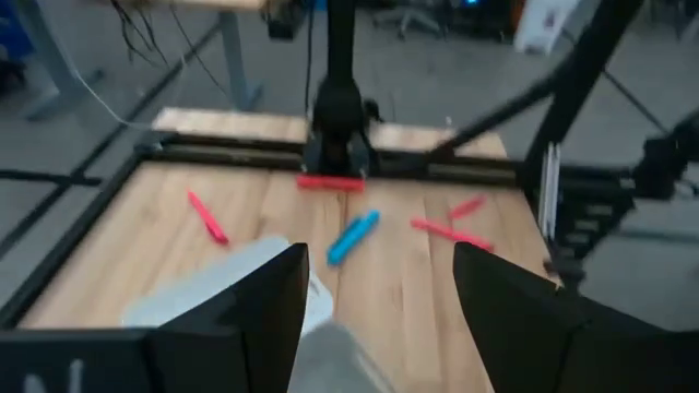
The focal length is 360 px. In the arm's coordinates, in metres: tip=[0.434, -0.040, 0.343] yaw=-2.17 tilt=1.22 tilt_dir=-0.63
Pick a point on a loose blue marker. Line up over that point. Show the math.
Loose blue marker: pixel (352, 237)
Going straight down, the gripper lands: below the picture
Error right in the picture ≈ 0.010 m
Error up in the picture ≈ 0.308 m
Picture right, in the arm's axes = (cos(yaw), sin(yaw)) = (cos(-2.17), sin(-2.17)) = (-0.564, -0.826)
Picture up, in the arm's axes = (-sin(yaw), cos(yaw)) = (0.826, -0.564)
Move = error right × picture right + error up × picture up = 0.010 × (-0.564, -0.826) + 0.308 × (0.826, -0.564) = (0.249, -0.182) m
Target = tip + move = (0.434, -0.040) + (0.249, -0.182) = (0.683, -0.222) m
Distance to move = √(0.249² + (-0.182)²) = 0.308 m
Lined up before the move (within 0.02 m)? 0.308 ≥ 0.02, so no
